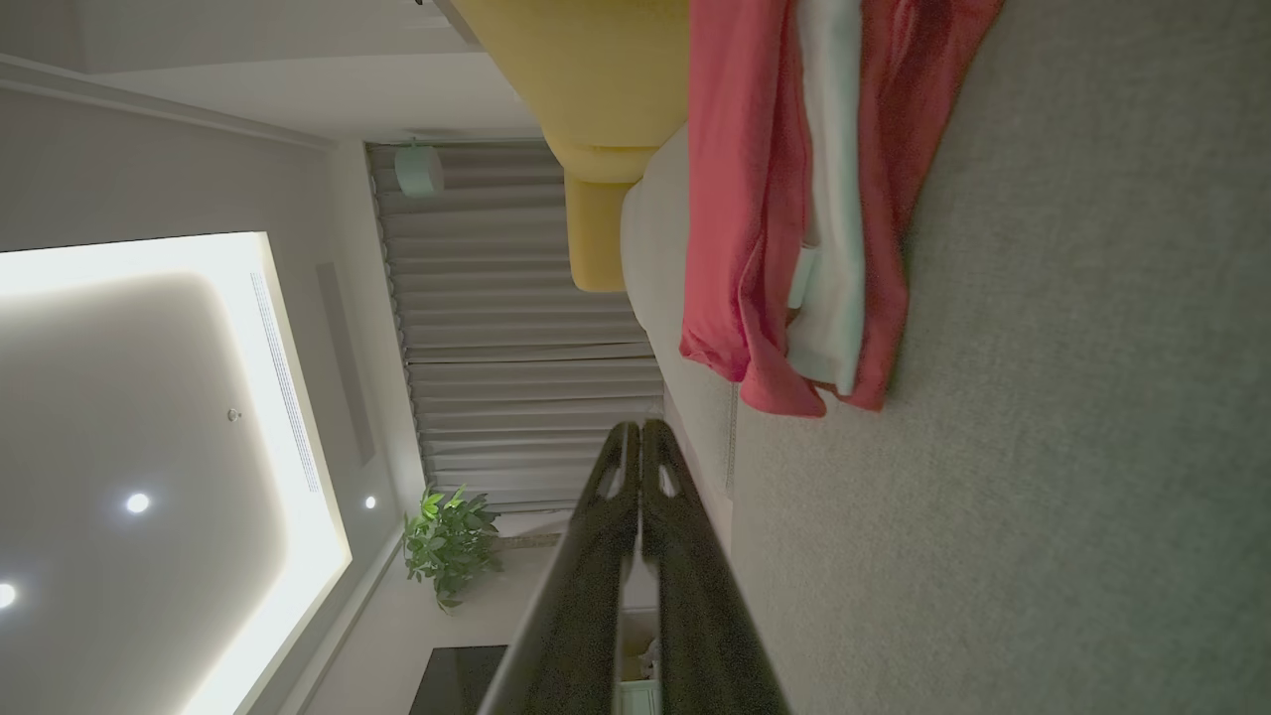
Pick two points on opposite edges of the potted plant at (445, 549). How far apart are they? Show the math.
Actual size ≈ 58.0 cm
Edges: (404, 553), (491, 545)
Apparent size = √((491 − 404)² + (553 − 545)²) = 87 px
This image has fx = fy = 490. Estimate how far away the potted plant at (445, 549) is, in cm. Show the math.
Distance = focal length × actual size / apparent size = 490 × 58.0 / 87 = 326.7 cm
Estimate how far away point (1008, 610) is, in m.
0.134
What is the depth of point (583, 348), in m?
3.808
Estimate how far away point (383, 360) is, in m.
3.633
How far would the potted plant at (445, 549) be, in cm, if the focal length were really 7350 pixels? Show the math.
Distance = focal length × actual size / apparent size = 7350 × 58.0 / 87 = 4900.0 cm
